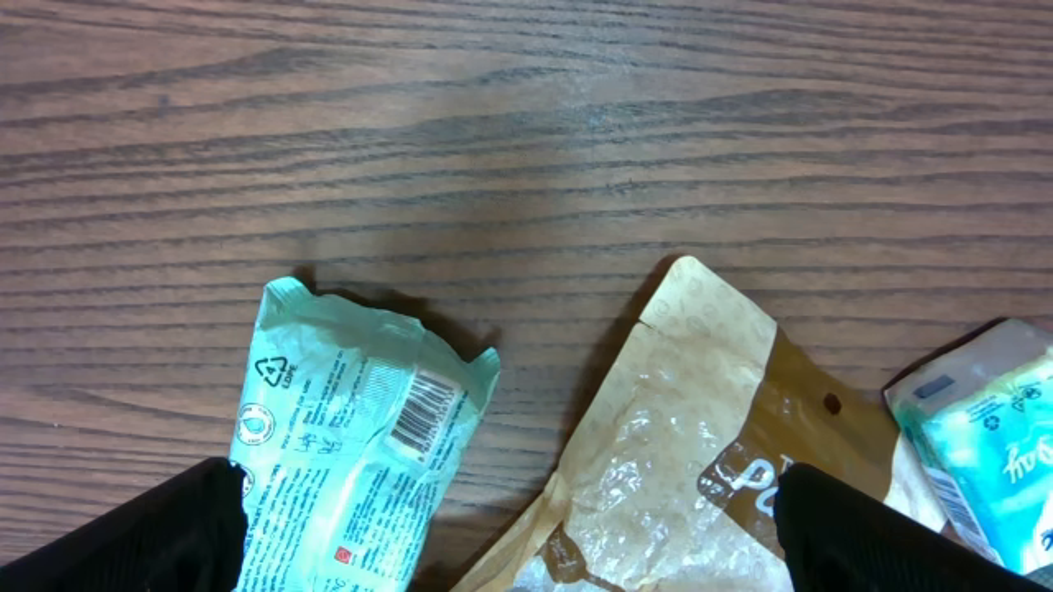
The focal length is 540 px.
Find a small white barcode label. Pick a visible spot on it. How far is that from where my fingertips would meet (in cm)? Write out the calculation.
Where the fingertips would meet: at (520, 489), depth ≈ 9.5 cm
Small white barcode label: at (433, 392), depth ≈ 16.8 cm
Ahead = object depth - fingertip depth = 16.8 - 9.5 = 7.3 cm
Right of the fingertips ≈ -2.8 cm
Down from the fingertips ≈ -0.4 cm
Distance = √(ahead² + right² + down²) = √(7.3² + (-2.8)² + (-0.4)²) = 7.8 cm
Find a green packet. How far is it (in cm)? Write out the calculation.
Location: (364, 395)
Opposite edges: (237, 425), (443, 493)
Apparent size = √((443 - 237)² + (493 - 425)²) = 217 px
Real size ≈ 6.8 cm
Distance from the camera = focal length · real size / apparent size = 540 · 6.8 / 217 = 16.9 cm
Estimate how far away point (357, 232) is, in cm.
17.8
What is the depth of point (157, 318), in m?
0.183
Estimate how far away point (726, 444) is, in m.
0.164
